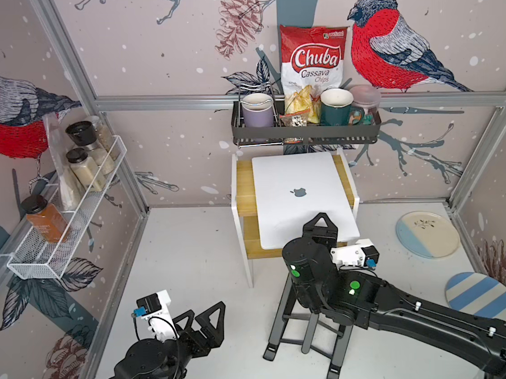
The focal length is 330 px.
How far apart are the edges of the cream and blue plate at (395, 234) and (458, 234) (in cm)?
21.7
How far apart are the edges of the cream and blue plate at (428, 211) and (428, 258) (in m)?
0.189
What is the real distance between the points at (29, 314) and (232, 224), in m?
0.491
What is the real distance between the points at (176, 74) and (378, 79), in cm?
57.5
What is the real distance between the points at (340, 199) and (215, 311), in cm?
38.7
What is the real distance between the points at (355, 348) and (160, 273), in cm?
64.2
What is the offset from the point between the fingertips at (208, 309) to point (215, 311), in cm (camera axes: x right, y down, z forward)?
2.6, -0.9, -5.6
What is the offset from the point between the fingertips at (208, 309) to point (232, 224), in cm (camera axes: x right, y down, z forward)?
3.5, -17.6, 9.2
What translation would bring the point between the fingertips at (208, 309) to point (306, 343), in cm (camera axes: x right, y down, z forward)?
21.6, 13.3, 18.3
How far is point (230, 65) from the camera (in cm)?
90.8
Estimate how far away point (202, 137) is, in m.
1.083
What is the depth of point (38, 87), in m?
0.763
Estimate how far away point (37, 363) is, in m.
0.773
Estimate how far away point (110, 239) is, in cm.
118.2
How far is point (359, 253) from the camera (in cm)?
62.8
